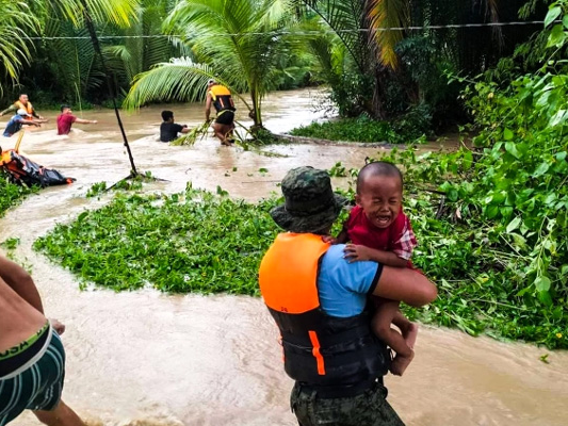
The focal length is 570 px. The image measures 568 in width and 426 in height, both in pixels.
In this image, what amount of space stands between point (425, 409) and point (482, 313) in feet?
4.13

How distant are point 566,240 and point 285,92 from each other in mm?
25634

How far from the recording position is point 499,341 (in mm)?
3891

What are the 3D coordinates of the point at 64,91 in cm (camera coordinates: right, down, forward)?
(-861, -480, 2297)

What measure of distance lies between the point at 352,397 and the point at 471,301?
2722mm

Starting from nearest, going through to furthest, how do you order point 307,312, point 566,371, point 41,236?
1. point 307,312
2. point 566,371
3. point 41,236

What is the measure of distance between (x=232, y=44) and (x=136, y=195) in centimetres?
500

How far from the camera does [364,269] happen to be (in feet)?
6.01

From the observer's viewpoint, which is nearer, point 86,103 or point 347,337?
point 347,337

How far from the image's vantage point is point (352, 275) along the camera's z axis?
1811mm

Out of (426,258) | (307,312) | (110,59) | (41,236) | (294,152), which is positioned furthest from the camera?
(110,59)

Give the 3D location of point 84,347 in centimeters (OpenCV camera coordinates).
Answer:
(-138, 93, 404)

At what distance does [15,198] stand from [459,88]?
9.28 meters

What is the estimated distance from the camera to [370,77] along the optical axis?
13.9m

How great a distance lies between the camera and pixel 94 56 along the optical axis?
21920mm

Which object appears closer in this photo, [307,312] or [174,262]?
[307,312]

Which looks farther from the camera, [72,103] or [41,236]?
[72,103]

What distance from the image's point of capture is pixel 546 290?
372cm

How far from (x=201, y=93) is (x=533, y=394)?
11700 millimetres

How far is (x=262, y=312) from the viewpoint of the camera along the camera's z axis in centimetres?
443

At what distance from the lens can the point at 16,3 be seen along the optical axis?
26.0ft

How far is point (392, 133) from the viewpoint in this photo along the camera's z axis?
12.0 meters

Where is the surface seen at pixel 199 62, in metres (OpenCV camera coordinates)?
(-2.03, -3.65, 13.95)
